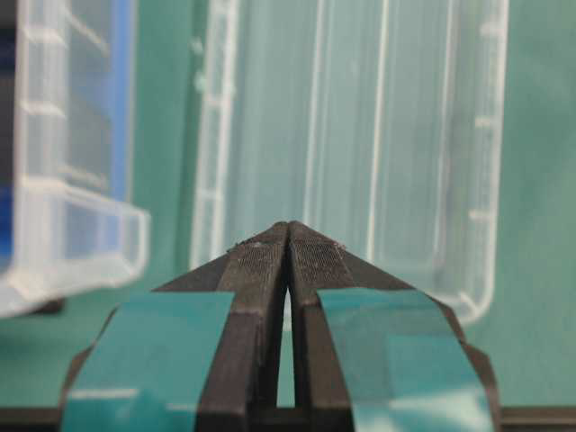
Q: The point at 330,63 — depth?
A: That's 39.3 centimetres.
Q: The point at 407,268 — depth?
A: That's 38.6 centimetres.
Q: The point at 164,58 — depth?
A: That's 39.6 centimetres.
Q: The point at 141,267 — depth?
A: That's 39.0 centimetres.
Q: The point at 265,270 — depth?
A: That's 10.7 centimetres.
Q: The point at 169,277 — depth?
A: That's 39.1 centimetres.
